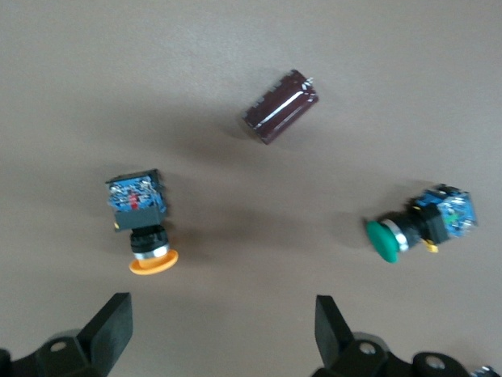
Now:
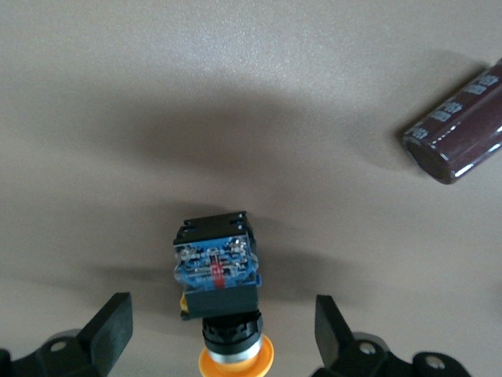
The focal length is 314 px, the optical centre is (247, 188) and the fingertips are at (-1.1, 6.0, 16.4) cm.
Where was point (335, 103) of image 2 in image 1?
[203, 100]
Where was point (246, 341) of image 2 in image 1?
[155, 244]
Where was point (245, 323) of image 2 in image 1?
[153, 233]
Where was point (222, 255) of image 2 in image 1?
[134, 189]
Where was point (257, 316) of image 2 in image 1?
[161, 230]
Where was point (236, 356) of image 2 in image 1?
[149, 253]
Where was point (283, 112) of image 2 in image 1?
[172, 107]
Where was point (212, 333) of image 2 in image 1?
[133, 241]
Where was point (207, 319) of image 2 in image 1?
[131, 234]
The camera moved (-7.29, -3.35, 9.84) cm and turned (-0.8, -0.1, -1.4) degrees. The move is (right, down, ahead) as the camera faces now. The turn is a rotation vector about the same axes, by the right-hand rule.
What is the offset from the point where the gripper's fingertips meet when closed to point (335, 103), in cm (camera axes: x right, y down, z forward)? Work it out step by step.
Match in image 1: (203, 100)
Lens distortion: small
Corrected for the turn = (203, 100) rotated by (0.8, 0.1, 1.4) degrees = (206, 94)
Shift in x = 206 - 335 = -129 px
Pixels from centre = 206 - 247 = -41 px
Depth = (focal length * move right - pixels from centre * move ahead) / shift = (314 * (-7.29) - (-41) * 9.84) / (-129) = (-2289.06 - (-403.44)) / (-129) = -1885.62 / (-129) = 14.6 cm
Right of the camera = (x - centre x) * depth / focal length = (335 - 247) * 14.6 / 314 = 4.1 cm
Down from the camera = (y - centre y) * depth / focal length = (103 - 188) * 14.6 / 314 = -4.0 cm
Offset = (right, down, depth) - fingertips = (4.1, -4.0, 14.6) - (-1.1, 6.0, 16.4) = (5.2, -10.0, -1.8) cm
Is that point where the fingertips would close? no
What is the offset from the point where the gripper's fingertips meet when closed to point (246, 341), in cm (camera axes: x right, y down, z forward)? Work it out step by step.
Match in image 1: (155, 244)
Lens distortion: small
Corrected for the turn = (155, 244) rotated by (0.8, 0.1, 1.4) degrees = (155, 237)
Shift in y = 237 - 341 = -104 px
Pixels from centre = 237 - 188 = 49 px
Depth = (focal length * move down - pixels from centre * move ahead) / shift = (314 * (-3.35) - 49 * 9.84) / (-104) = (-1051.9 - 482.16) / (-104) = -1534.06 / (-104) = 14.8 cm
Right of the camera = (x - centre x) * depth / focal length = (246 - 247) * 14.8 / 314 = 0.0 cm
Down from the camera = (y - centre y) * depth / focal length = (341 - 188) * 14.8 / 314 = 7.2 cm
Offset = (right, down, depth) - fingertips = (0.0, 7.2, 14.8) - (-1.1, 6.0, 16.4) = (1.1, 1.2, -1.6) cm
Is that point where the fingertips would close? maybe
